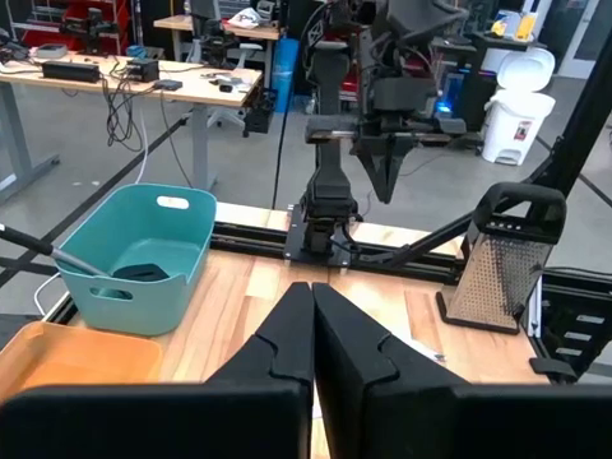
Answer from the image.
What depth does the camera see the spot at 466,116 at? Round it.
roughly 381 cm
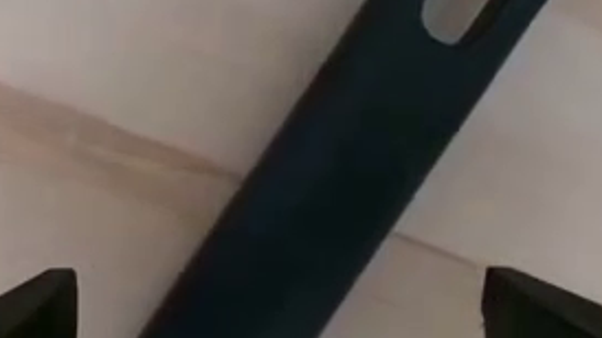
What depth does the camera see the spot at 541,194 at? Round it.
roughly 13 cm
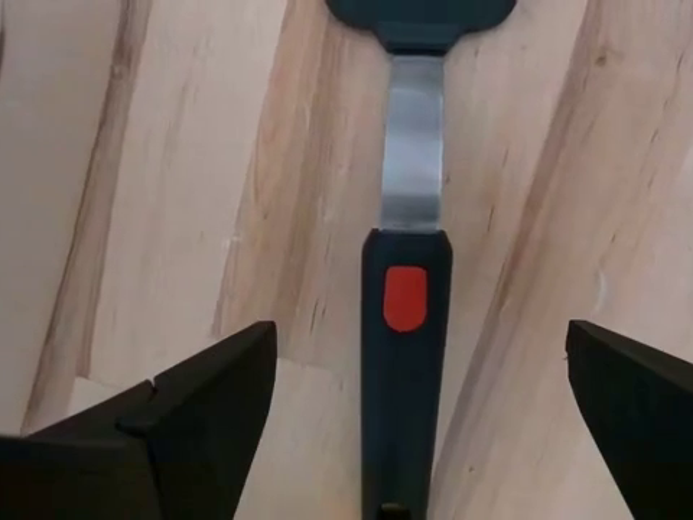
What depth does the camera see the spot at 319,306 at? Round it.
roughly 16 cm
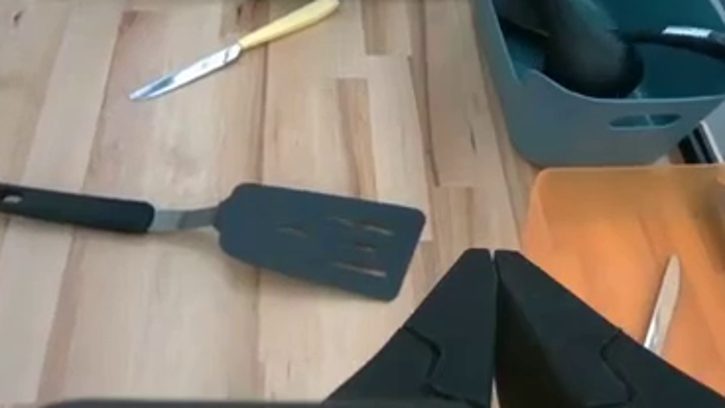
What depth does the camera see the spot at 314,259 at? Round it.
roughly 49 cm
